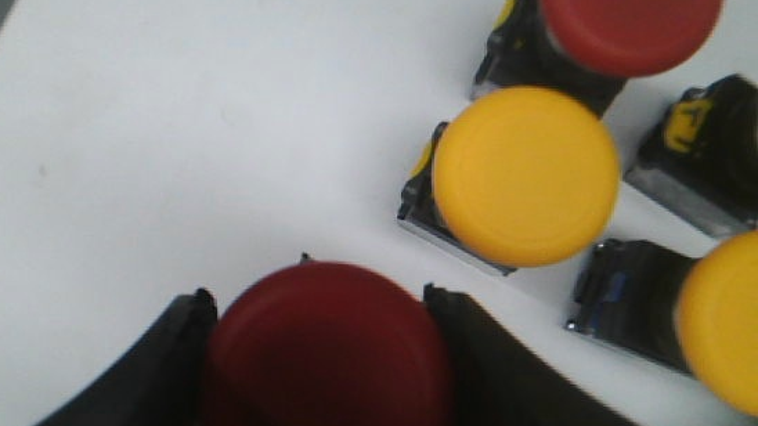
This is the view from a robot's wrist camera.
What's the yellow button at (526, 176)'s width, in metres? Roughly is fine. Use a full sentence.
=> In reality, the yellow button at (526, 176) is 0.04 metres wide.
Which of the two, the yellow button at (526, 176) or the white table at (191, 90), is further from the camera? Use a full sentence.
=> Of the yellow button at (526, 176) and the white table at (191, 90), the more remote from the camera is the white table.
